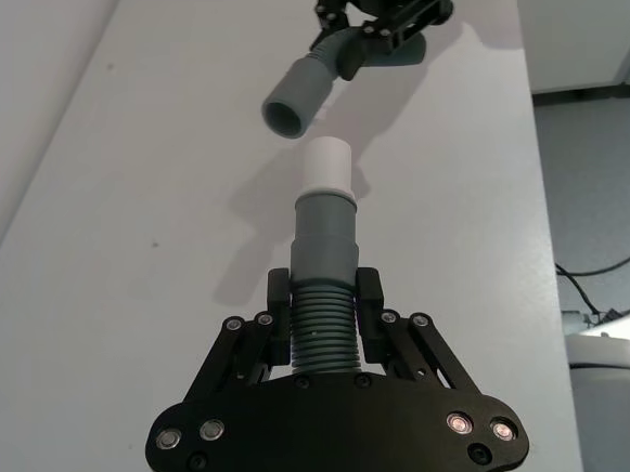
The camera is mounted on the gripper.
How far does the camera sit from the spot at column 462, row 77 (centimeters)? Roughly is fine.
Close to 39 cm.
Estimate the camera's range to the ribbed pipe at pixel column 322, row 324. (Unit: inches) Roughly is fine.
6 in, roughly.
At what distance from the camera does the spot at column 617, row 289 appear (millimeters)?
972 mm.
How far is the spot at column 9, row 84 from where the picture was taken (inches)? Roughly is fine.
Its depth is about 16 in.
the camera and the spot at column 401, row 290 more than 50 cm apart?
no
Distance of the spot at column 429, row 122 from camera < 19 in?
yes
